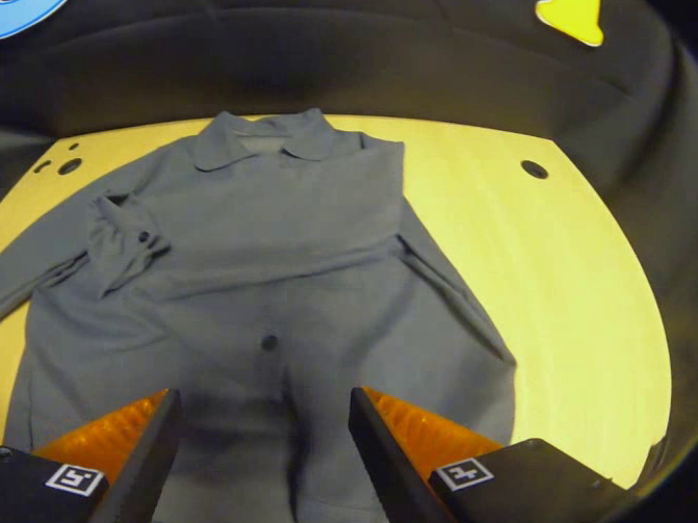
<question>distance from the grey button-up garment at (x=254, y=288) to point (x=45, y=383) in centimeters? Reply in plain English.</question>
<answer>approx 24.9 centimetres</answer>
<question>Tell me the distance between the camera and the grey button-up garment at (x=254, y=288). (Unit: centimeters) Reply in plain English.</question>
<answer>I'd say 31.1 centimetres.</answer>
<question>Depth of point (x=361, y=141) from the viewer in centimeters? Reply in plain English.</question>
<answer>48.0 centimetres.</answer>
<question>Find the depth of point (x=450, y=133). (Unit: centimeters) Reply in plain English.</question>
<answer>Close to 54.7 centimetres.</answer>
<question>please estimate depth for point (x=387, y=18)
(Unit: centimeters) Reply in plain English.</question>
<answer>Estimated at 34.5 centimetres.</answer>
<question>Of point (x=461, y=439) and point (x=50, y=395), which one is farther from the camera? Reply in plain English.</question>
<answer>Probably point (x=50, y=395).</answer>
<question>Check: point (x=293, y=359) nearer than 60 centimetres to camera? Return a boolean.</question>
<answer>true</answer>
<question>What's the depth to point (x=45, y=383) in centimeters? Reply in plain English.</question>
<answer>It's roughly 20.3 centimetres from the lens.</answer>
